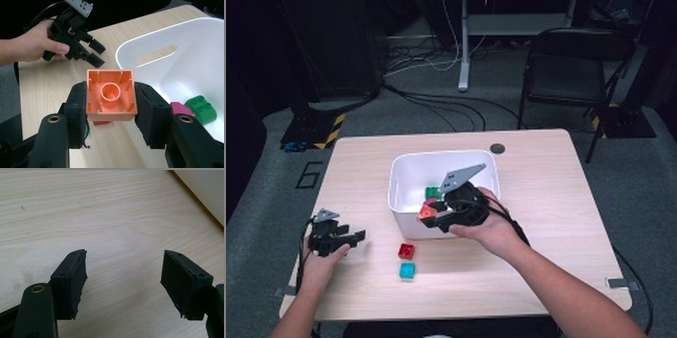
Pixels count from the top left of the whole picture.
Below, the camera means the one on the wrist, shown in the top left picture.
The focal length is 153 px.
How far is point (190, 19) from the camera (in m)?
0.48
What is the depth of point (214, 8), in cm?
144.7
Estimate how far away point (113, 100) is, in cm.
9.4
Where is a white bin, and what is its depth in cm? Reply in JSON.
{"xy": [145, 45], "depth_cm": 22.4}
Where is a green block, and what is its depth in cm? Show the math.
Position in the image: (201, 108)
Edge pixels: (192, 98), (212, 121)
Apparent span = sqrt((212 - 192)**2 + (121 - 98)**2) = 30 px
Physical span ~ 5.2 cm
Distance from the camera = focal length * physical span / apparent span = 153 * 5.2 / 30 = 26.5 cm
